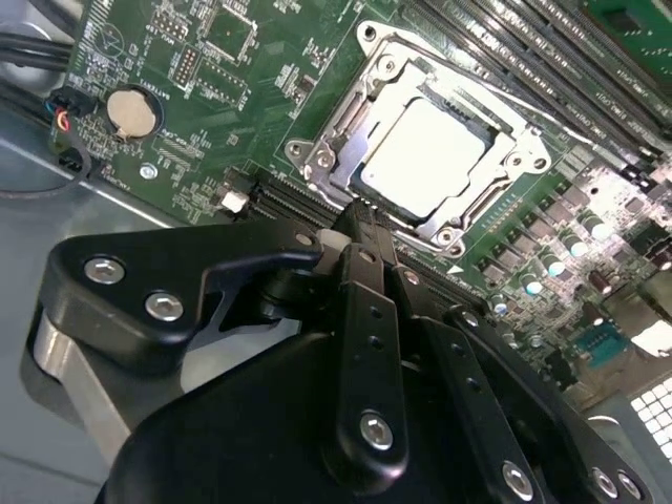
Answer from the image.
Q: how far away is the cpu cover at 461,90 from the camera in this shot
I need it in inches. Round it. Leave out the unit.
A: 7
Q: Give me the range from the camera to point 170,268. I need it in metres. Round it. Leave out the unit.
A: 0.08
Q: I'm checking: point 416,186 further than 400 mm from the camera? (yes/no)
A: no
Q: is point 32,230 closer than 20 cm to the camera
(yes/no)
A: yes
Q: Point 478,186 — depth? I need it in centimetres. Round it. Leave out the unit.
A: 19
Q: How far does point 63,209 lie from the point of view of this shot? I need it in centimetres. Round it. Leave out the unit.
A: 17
